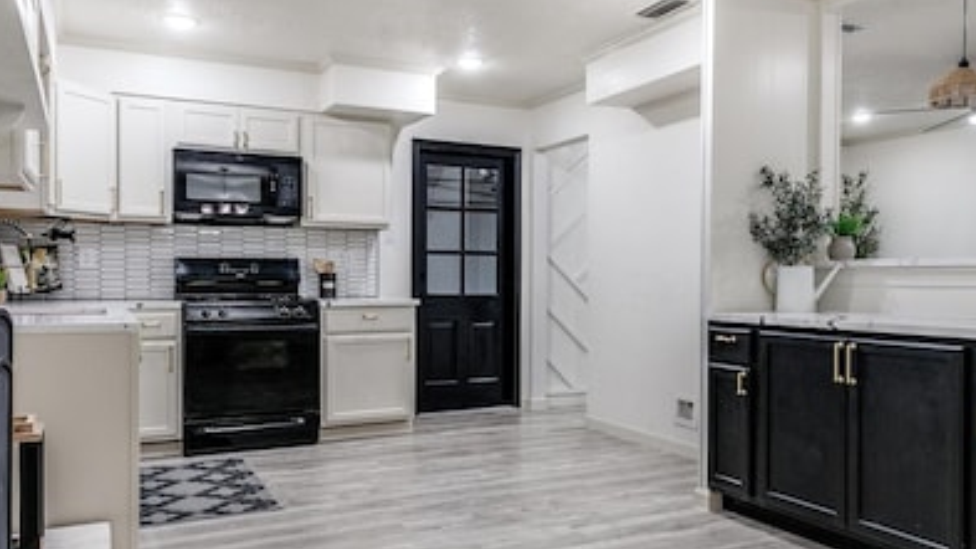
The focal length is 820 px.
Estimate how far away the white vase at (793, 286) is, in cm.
391.0
